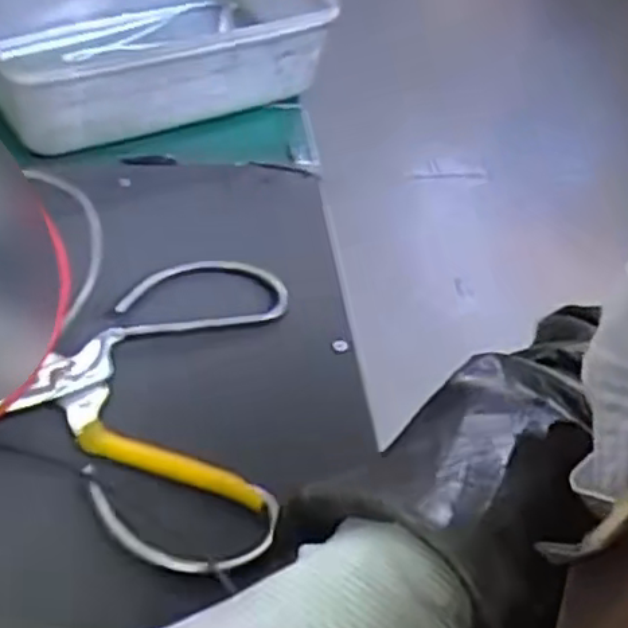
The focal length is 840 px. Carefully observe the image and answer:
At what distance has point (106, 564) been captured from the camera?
13.75 inches

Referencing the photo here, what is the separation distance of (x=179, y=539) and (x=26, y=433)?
8.6 cm

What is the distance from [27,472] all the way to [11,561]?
37 millimetres

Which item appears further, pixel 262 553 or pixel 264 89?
pixel 264 89

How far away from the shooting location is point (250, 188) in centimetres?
51.3

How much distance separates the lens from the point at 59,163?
48.9 centimetres

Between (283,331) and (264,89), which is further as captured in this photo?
(264,89)

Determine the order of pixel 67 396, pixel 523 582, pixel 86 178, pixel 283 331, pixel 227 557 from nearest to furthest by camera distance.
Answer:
pixel 523 582 → pixel 227 557 → pixel 67 396 → pixel 283 331 → pixel 86 178

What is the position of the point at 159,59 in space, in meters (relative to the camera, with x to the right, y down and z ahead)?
(-0.090, -0.149, 0.484)

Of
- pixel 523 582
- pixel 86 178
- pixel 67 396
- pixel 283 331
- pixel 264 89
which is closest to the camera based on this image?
pixel 523 582

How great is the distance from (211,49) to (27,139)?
12.4 cm

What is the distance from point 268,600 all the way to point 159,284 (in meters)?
0.24

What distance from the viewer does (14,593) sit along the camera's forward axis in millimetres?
347

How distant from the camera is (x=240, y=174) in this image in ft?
1.70

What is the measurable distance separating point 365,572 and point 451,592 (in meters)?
0.03

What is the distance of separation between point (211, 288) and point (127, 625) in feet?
0.60

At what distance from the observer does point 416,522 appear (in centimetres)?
24.2

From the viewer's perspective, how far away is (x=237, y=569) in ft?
1.15

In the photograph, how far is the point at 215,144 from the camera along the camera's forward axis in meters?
0.54

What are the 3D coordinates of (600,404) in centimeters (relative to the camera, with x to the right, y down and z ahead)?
(9.0, 2.8, 26.7)

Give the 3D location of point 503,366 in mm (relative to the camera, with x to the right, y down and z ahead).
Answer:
(73, 20, 328)

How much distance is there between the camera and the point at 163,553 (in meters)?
0.35

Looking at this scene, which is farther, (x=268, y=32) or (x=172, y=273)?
(x=268, y=32)
